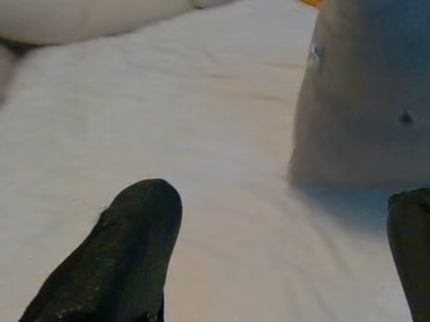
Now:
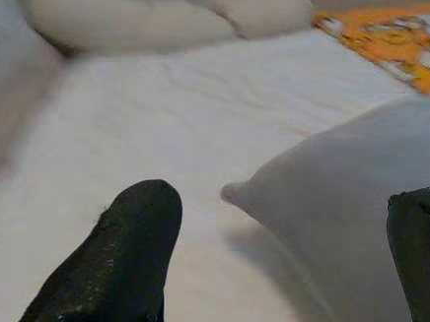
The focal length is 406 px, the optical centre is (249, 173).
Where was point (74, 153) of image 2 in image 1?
[38, 153]
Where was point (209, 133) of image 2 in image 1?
[175, 112]
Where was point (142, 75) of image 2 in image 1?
[98, 61]
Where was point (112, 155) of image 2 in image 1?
[78, 149]
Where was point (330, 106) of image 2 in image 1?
[296, 67]
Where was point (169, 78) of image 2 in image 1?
[126, 61]
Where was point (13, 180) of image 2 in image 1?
out of view
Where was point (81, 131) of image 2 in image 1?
[42, 129]
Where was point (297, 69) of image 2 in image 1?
[257, 33]
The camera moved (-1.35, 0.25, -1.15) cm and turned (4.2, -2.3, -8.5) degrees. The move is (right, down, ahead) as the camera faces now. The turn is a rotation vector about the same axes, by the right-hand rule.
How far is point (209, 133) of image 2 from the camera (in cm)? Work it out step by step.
Same point in image 1: (175, 112)
Lens distortion: small
Corrected for the turn = (175, 112) rotated by (-4.2, 2.3, 8.5) degrees = (200, 133)
Shift in x = 200 - 209 = -9 px, too small to triangulate
Depth by eye ≈ 63.2 cm
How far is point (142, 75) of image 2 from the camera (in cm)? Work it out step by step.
Same point in image 1: (98, 61)
Lens distortion: small
Corrected for the turn = (98, 61) rotated by (-4.2, 2.3, 8.5) degrees = (134, 75)
Shift in x = 134 - 142 = -8 px, too small to triangulate
Depth by eye ≈ 85.1 cm
